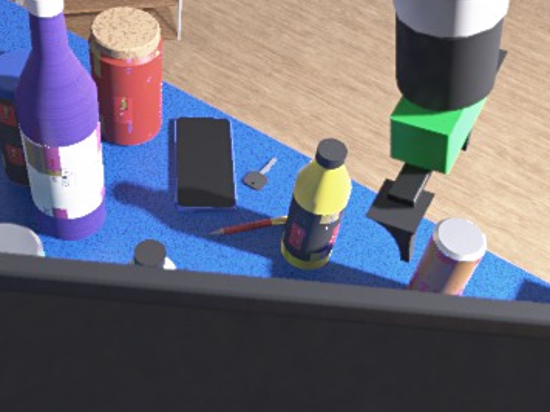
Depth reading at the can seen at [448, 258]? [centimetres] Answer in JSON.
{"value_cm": 74.3}
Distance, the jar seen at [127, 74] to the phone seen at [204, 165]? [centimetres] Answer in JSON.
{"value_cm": 14.6}
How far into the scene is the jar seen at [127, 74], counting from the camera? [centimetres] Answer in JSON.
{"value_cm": 86.0}
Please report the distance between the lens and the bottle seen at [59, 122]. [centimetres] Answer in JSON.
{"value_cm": 71.5}
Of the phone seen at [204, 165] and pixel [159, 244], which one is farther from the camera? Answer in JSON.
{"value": "phone seen at [204, 165]"}
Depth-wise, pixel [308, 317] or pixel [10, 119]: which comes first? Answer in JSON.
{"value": "pixel [308, 317]"}
